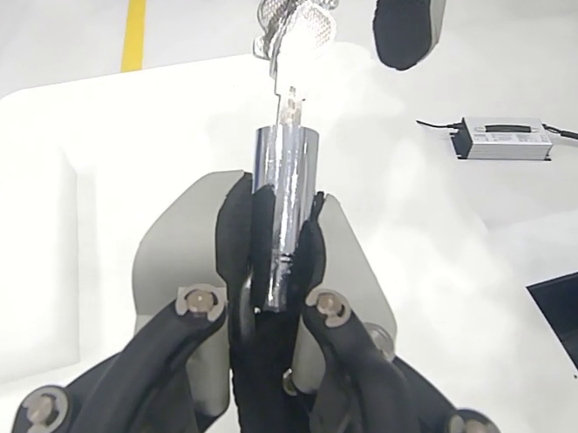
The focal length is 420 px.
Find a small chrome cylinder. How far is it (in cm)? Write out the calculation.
Location: (287, 149)
Endpoints: (276, 311), (288, 123)
Size in pixels = √((288 - 276)² + (311 - 123)²) = 188 px
Real size ≈ 5.1 cm
Distance = focal length × real size / size in pixels = 420 × 5.1 / 188 = 11.4 cm
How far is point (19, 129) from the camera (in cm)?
59.0
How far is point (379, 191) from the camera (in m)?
0.46
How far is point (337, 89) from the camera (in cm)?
59.0
